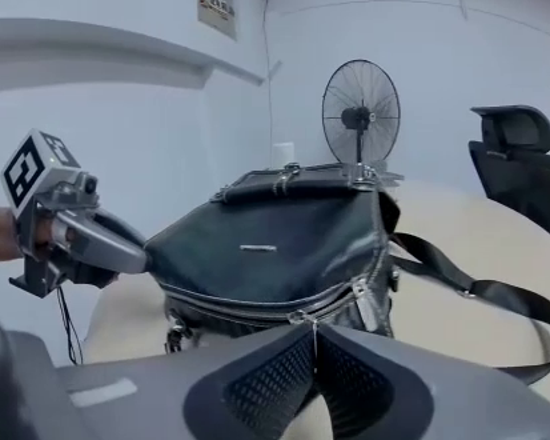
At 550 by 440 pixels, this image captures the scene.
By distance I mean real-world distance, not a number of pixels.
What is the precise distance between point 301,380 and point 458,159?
1.86 metres

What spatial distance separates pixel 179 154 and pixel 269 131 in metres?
0.93

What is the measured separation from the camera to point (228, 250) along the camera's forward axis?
0.20 meters

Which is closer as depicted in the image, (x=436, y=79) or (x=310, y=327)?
(x=310, y=327)

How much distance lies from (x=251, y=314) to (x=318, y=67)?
1806mm

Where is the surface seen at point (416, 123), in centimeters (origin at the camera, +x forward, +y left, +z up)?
(122.1, -104.7, 76.9)

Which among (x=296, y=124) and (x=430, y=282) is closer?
(x=430, y=282)

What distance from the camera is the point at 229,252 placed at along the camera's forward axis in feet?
0.65

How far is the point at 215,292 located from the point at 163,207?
3.207 ft

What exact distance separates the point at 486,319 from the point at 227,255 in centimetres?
28.8

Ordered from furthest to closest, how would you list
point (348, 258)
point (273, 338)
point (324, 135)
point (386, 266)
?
point (324, 135) > point (386, 266) > point (348, 258) > point (273, 338)

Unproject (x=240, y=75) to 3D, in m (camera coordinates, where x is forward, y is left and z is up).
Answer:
(1.329, 0.289, 1.055)

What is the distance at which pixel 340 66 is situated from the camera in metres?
1.30

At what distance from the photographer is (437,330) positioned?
0.14 meters

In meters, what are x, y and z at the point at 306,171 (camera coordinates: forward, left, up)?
(0.282, -0.045, 0.070)

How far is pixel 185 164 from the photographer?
3.564 feet

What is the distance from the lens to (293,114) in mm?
1553

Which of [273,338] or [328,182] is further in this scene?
[328,182]

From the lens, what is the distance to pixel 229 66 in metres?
1.15

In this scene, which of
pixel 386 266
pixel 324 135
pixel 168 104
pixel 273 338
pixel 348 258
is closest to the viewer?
pixel 273 338

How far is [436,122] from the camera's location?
115.0cm

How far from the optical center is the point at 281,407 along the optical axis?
7.1 centimetres

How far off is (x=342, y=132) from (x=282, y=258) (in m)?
1.45
